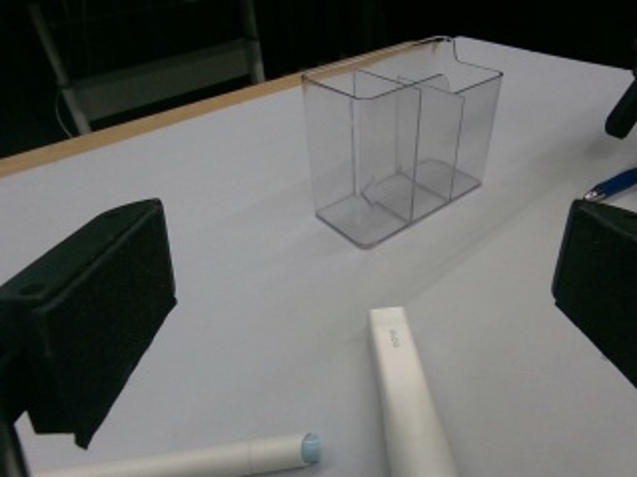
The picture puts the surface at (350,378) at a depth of 21 cm.
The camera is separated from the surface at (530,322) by 23 cm.
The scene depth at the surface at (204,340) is 24 cm.
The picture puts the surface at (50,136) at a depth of 164 cm.
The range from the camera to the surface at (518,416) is 19 cm.
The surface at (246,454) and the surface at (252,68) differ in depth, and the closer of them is the surface at (246,454).
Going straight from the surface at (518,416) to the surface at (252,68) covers 191 cm.
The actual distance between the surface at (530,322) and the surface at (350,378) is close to 10 cm.
